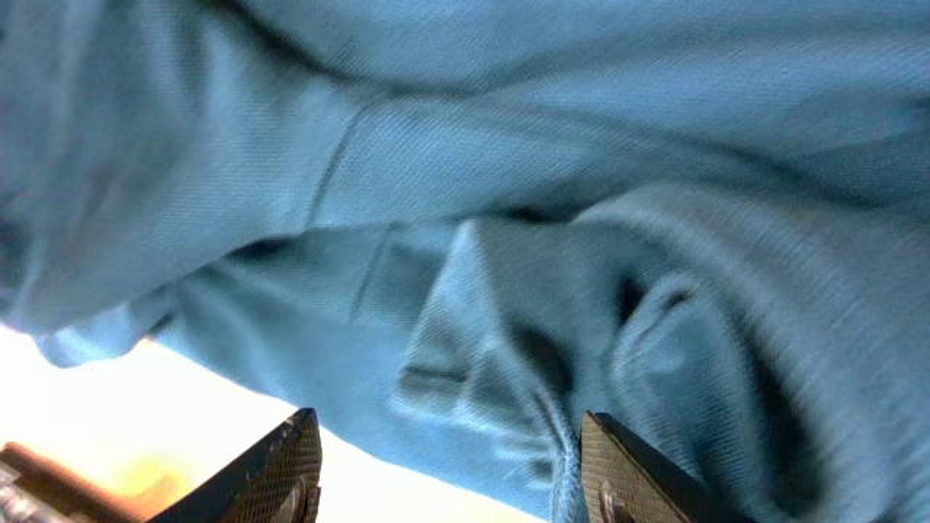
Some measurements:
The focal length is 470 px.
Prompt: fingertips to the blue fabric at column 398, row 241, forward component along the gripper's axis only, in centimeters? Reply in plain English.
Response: The remaining forward travel before the fingers are even with the blue fabric at column 398, row 241 is 7.8 centimeters.

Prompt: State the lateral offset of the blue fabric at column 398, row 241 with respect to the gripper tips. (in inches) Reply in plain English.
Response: For the fingers to line up with the blue fabric at column 398, row 241, the hand should shift 0.8 inches to the left.

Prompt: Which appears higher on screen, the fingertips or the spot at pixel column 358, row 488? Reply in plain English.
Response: In the camera image, the fingertips appear higher than the spot at pixel column 358, row 488.

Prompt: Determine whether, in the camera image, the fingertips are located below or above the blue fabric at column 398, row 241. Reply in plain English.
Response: The fingertips appear below the blue fabric at column 398, row 241 in the camera image.

